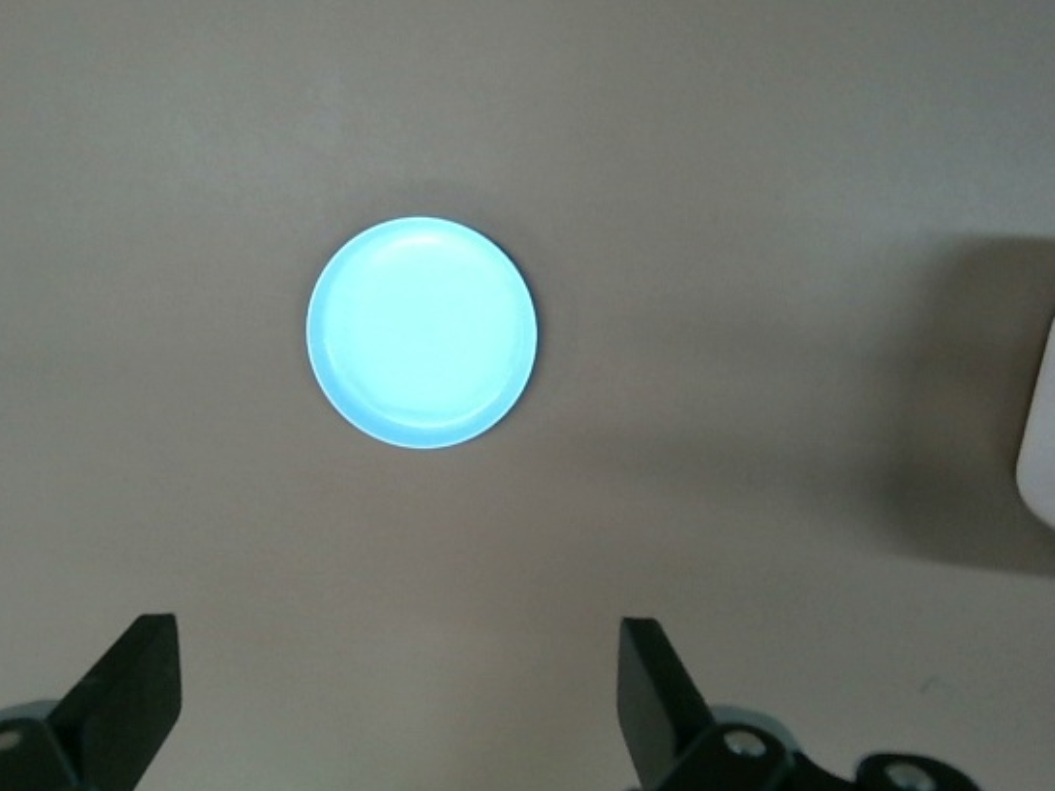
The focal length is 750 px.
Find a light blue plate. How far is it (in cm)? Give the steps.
Location: (420, 320)
Opposite edges: (318, 281), (524, 384)
Apparent span = √((524 - 318)² + (384 - 281)²) = 230 px
Real span ≈ 18.5 cm
Depth = focal length · real span / apparent span = 750 · 18.5 / 230 = 60.3 cm
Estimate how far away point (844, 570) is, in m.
0.604
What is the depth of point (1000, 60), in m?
0.525
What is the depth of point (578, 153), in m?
0.573
